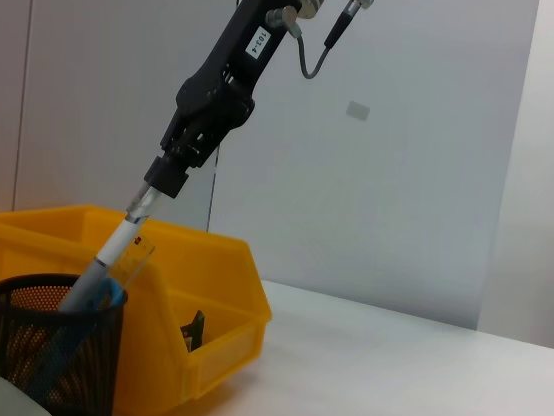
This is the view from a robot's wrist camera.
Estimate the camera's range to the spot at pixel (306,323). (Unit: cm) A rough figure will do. Roughly 74 cm from the viewpoint.
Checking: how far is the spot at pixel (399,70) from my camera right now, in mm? 824 mm or so.
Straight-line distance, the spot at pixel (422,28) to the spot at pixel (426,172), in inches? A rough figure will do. Somewhere around 8 in.
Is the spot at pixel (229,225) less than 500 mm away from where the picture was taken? No
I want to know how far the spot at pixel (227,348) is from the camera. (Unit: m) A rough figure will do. 0.47 m from the camera.
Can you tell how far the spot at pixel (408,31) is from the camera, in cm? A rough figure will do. 82 cm from the camera.
